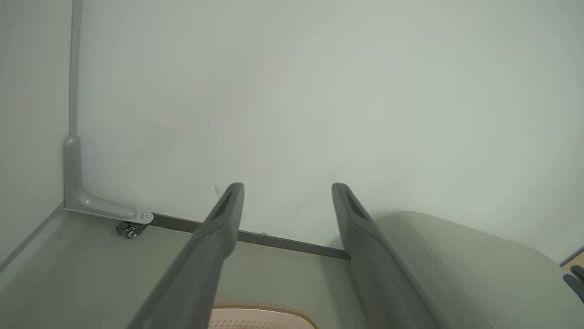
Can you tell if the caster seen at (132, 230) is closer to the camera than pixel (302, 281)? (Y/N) Y
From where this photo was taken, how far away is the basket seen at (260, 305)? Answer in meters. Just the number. 0.432
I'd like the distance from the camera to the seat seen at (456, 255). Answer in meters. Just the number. 0.534
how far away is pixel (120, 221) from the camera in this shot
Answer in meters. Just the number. 0.595
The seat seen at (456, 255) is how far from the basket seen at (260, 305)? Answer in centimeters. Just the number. 47.7
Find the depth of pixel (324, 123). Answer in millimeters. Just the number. 574
